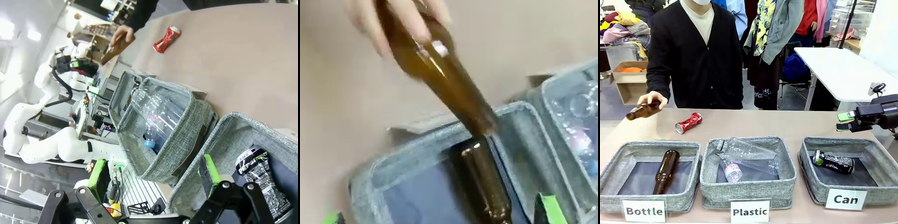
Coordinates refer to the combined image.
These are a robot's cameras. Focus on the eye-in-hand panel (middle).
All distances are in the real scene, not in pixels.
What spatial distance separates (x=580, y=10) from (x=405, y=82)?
607mm

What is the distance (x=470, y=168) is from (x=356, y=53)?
0.731 feet

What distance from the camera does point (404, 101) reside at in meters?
0.479

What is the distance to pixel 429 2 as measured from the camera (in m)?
0.296

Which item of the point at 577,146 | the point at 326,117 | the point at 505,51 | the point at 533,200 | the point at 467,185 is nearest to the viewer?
the point at 326,117

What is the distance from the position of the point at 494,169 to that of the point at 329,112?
0.763ft

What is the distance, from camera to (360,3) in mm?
290

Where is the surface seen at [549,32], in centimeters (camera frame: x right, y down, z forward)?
(22.7, -17.8, 73.1)

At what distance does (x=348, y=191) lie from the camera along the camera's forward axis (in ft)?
1.296

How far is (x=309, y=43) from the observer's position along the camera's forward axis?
429mm

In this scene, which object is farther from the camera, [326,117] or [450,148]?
[450,148]

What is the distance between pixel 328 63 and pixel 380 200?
0.193 metres

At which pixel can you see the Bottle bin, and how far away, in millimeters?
(368, 208), 334 millimeters

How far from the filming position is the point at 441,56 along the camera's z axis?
0.290 meters

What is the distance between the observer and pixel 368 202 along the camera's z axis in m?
0.330

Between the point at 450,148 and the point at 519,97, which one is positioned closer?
the point at 450,148

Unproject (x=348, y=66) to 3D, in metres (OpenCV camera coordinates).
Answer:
(-0.137, -0.063, 0.450)

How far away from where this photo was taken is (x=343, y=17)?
47.1 centimetres
